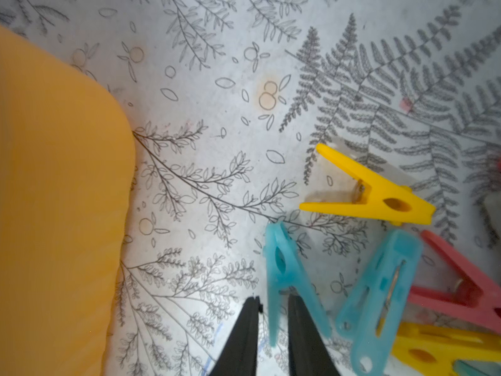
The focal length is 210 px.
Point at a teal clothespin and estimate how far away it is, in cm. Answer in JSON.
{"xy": [381, 289], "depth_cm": 8.6}
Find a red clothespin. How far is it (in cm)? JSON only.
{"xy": [479, 302], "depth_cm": 8.6}
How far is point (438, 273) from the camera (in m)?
0.099
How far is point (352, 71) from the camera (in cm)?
10.2
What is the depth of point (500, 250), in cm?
9.6
